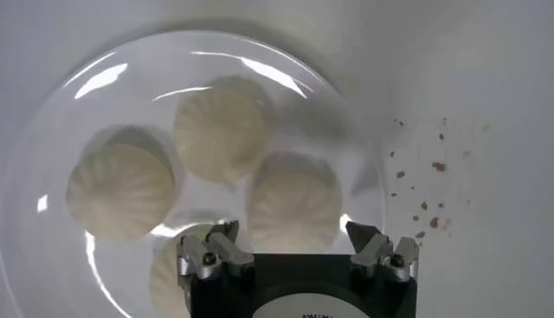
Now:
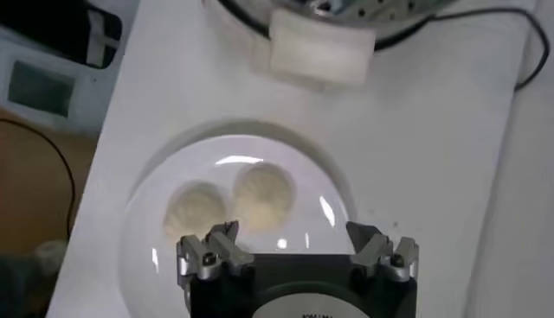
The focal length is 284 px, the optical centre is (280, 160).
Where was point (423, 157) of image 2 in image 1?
[466, 27]
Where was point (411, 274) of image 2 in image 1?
on the gripper
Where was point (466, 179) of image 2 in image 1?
[541, 47]
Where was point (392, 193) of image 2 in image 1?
[428, 92]
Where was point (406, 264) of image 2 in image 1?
on the gripper
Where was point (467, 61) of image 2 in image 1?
out of view
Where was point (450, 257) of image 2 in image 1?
[537, 172]
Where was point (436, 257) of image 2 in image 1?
[515, 176]
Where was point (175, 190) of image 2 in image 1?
[84, 148]
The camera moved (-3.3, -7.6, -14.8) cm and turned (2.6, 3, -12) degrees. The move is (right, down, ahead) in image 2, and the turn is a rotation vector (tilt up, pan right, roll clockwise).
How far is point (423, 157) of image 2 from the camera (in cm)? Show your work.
In image 1: (466, 27)
Lens distortion: small
Corrected for the turn = (466, 27) rotated by (-2.6, -3, 12) degrees = (463, 84)
Disparity in y = 84 - 157 = -73 px
Pixels from centre = 84 - 160 = -76 px
Depth = (focal length · move down - pixels from centre · move ahead) / disparity = (284 · (-7.6) - (-76) · (-14.8)) / (-73) = (-2158.4 - 1124.8) / (-73) = -3283.2 / (-73) = 45.0 cm
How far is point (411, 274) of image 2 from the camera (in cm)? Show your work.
In image 1: it moves with the camera, so can't triangulate
Depth ≈ 15.0 cm
